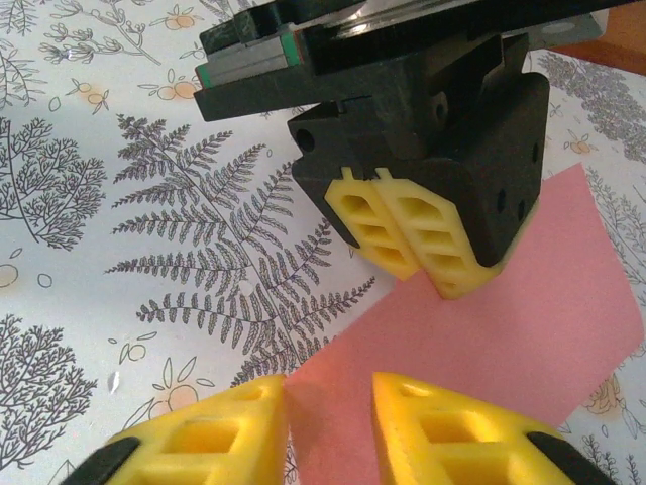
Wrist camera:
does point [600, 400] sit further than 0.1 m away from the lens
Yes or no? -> yes
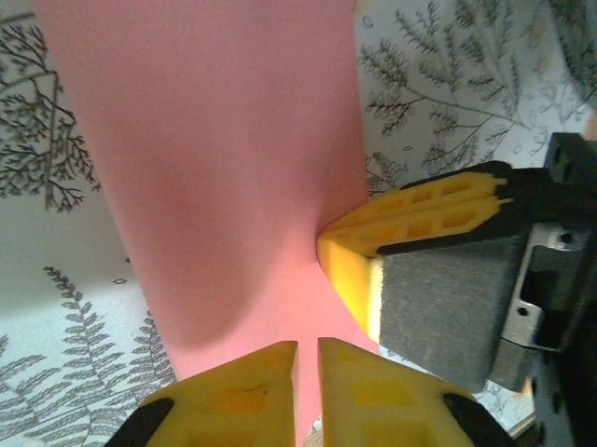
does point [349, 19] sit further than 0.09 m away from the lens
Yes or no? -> yes
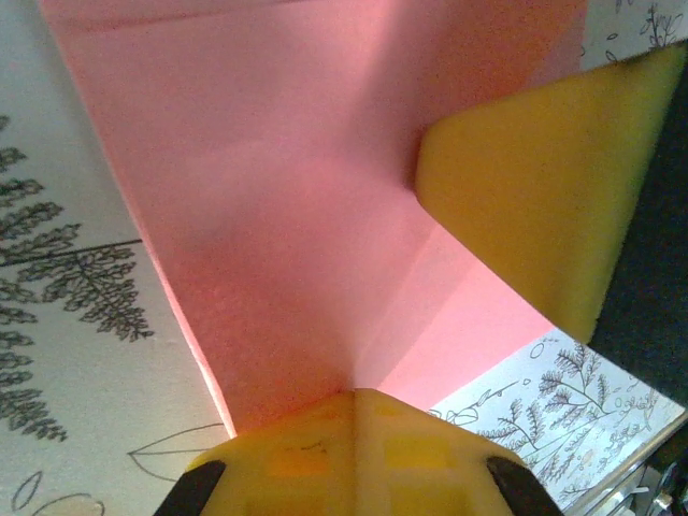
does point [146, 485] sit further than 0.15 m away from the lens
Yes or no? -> no
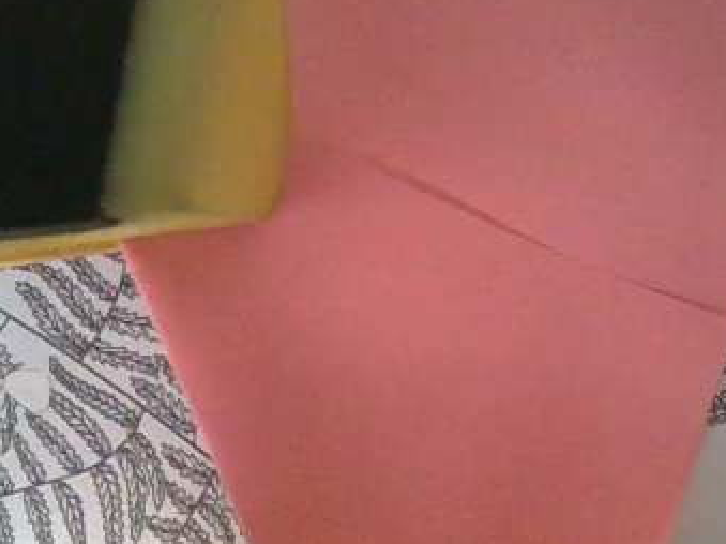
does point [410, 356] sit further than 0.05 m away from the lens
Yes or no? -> yes
